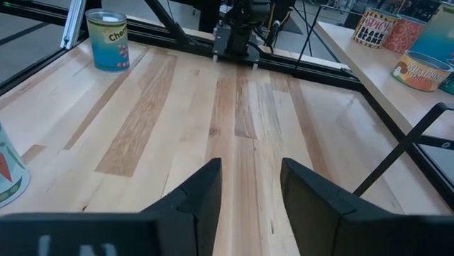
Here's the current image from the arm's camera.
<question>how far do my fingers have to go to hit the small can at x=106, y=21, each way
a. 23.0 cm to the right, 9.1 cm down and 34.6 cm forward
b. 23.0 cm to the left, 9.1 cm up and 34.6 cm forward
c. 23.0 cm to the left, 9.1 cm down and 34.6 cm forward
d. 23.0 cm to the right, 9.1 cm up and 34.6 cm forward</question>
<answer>b. 23.0 cm to the left, 9.1 cm up and 34.6 cm forward</answer>
